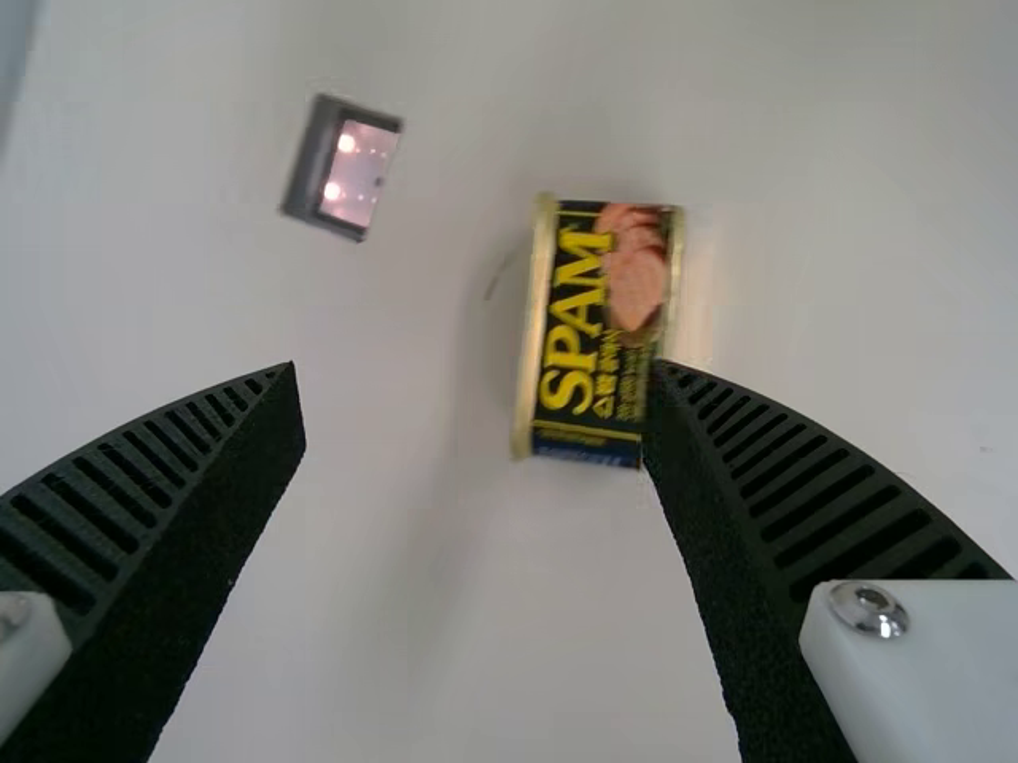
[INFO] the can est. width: 0.05 meters
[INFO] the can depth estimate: 0.21 meters
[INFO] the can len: 0.09 meters
